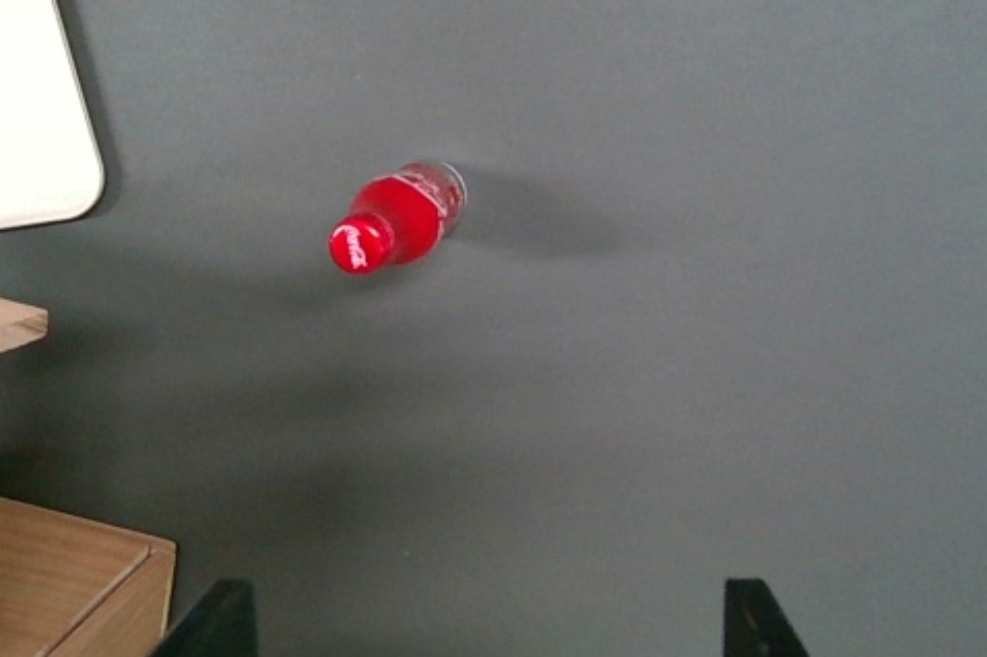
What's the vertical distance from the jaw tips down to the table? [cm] 42.9 centimeters
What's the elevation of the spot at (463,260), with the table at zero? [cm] 0.0 centimeters
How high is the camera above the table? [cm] 56.3 centimeters
